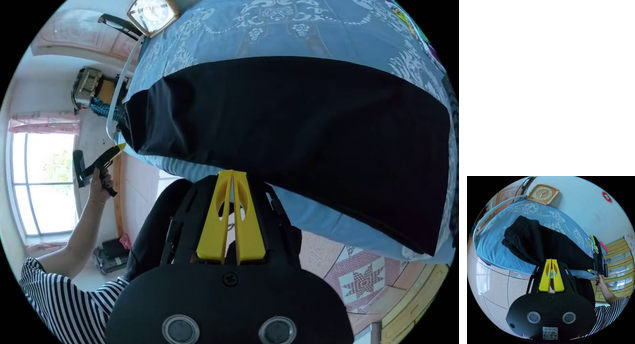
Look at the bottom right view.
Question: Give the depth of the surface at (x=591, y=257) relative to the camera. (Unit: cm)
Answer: Looks like 85.7 centimeters.

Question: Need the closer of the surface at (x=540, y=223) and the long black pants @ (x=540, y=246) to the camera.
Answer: The closer one is the long black pants @ (x=540, y=246).

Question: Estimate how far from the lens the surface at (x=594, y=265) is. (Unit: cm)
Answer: 87.1 centimeters from the camera.

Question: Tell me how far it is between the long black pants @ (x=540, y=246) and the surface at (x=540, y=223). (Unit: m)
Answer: Approximately 0.310 meters.

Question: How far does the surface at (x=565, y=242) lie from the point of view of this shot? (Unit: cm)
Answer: I'd estimate 44.6 centimeters.

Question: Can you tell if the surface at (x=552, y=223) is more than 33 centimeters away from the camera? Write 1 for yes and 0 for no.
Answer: 1

